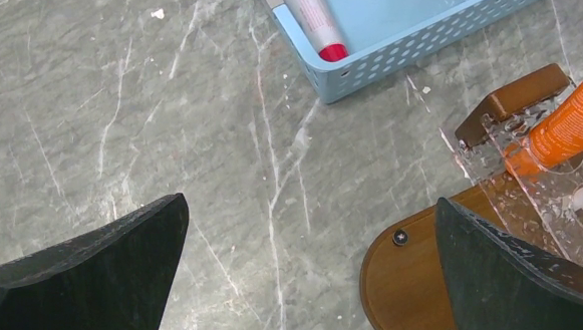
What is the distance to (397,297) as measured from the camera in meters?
0.309

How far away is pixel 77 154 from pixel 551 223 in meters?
0.367

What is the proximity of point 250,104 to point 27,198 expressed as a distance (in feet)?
0.647

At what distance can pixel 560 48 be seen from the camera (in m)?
0.388

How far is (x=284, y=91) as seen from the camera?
38.7 centimetres

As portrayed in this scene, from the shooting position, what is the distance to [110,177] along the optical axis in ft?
1.224

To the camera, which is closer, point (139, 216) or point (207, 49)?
point (139, 216)

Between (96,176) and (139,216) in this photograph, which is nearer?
(139,216)

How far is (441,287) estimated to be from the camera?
310 mm

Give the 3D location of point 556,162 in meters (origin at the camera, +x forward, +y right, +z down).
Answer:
(0.274, 0.177, -0.001)

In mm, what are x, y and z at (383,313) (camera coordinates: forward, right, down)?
(307, 66, 106)

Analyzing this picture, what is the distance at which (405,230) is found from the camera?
323 millimetres

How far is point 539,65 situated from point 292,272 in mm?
294

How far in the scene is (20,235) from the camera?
36.3cm

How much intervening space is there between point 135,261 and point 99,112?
0.311 metres

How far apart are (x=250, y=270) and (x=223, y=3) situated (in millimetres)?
249

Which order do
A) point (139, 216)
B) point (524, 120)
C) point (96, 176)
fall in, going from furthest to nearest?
point (96, 176)
point (524, 120)
point (139, 216)

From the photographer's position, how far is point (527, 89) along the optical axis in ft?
0.907

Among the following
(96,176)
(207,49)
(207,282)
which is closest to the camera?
(207,282)

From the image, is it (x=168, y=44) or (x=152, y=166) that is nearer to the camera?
(x=152, y=166)

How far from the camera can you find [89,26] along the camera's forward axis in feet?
1.358

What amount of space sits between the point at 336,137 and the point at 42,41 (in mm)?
284

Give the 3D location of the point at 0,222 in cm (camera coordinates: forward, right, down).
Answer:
(36.6, -23.3, 4.6)
